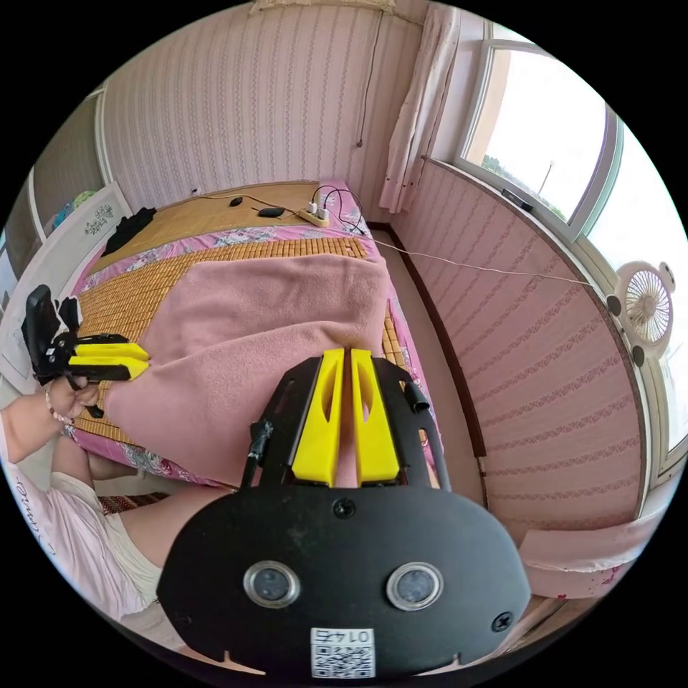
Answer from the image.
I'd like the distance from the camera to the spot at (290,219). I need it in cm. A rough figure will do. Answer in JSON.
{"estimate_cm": 88}

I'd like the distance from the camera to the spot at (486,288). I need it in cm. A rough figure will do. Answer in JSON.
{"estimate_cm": 82}

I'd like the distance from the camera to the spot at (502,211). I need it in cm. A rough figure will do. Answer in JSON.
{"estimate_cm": 61}

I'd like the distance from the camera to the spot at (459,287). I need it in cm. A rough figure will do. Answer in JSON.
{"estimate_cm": 102}

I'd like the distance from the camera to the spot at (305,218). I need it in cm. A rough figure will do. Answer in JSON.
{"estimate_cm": 89}

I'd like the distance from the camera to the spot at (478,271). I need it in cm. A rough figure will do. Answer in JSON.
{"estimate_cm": 86}

